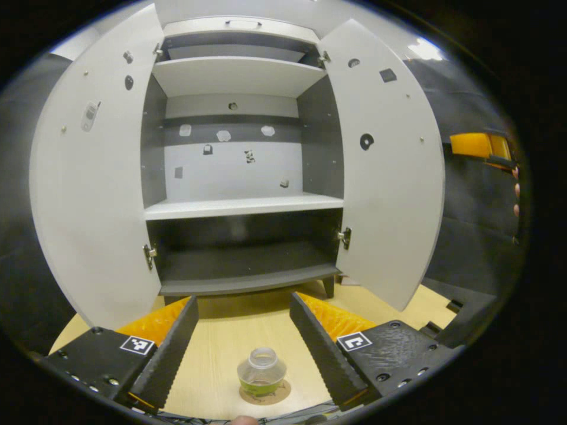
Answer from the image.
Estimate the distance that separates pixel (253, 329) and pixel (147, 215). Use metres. Approx. 0.383 metres.
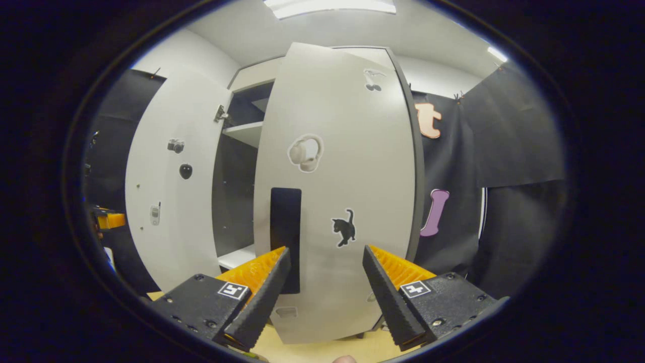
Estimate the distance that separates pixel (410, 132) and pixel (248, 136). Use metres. Approx. 0.442 metres.
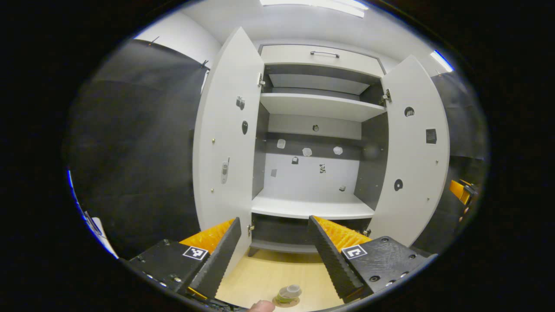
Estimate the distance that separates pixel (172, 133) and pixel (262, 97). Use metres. Approx. 0.718 metres.
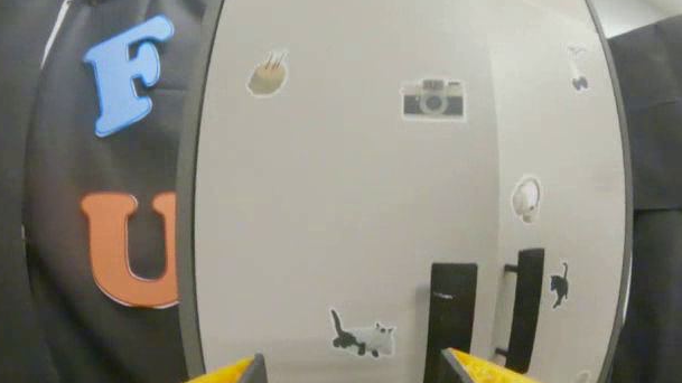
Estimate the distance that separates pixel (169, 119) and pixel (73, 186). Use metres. Approx. 0.324 metres.
